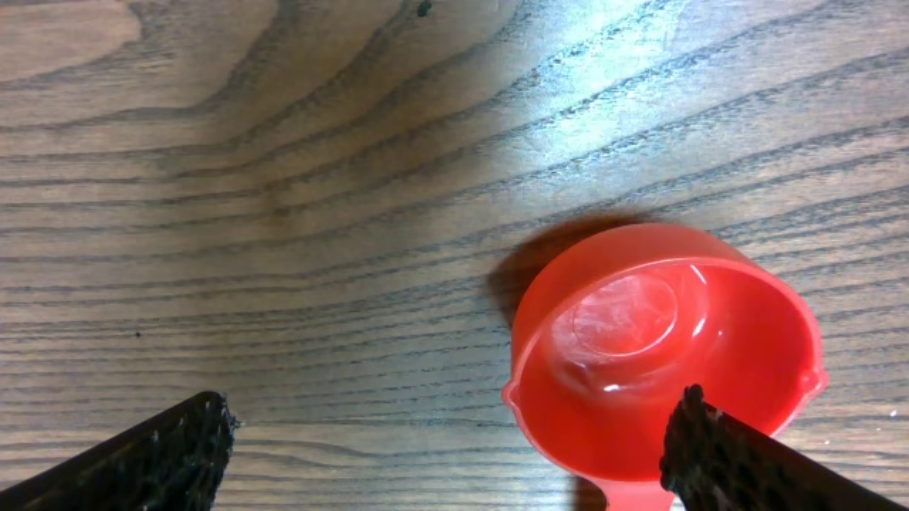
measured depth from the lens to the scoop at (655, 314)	121 millimeters
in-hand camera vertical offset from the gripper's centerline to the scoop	up by 5 millimeters
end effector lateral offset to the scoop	right by 53 millimeters
